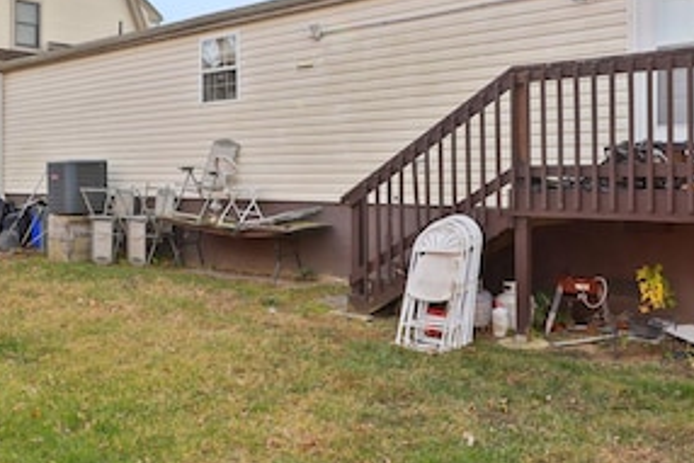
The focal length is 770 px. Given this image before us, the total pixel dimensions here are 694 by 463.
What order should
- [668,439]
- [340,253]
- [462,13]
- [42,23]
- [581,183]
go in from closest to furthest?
[668,439] < [581,183] < [462,13] < [340,253] < [42,23]

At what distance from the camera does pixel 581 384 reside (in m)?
5.44

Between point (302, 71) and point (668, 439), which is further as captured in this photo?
point (302, 71)

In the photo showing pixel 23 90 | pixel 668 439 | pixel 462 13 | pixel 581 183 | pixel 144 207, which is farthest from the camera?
pixel 23 90

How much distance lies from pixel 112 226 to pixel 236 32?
3429 millimetres

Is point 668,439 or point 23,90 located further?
point 23,90

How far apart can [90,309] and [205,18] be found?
452 centimetres

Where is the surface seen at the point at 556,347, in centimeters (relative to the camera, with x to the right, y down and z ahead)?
(161, 89, 648)

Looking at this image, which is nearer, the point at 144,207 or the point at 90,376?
the point at 90,376

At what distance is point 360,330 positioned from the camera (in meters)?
6.83

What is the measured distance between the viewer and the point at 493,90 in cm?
655

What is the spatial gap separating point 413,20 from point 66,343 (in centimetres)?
489

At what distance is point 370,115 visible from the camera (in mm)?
8817

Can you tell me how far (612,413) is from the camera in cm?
489

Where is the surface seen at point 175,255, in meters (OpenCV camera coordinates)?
(-2.50, 0.34, 11.01)

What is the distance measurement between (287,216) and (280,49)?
2.12m

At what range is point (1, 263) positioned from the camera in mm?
10735

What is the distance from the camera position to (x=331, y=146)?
9203 millimetres

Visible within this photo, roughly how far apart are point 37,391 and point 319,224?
15.8 feet

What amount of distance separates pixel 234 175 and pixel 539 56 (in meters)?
4.30

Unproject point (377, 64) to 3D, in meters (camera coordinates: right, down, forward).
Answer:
(0.31, -1.90, 8.68)

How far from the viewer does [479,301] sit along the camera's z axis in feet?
23.4

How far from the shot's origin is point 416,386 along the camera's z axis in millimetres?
5246
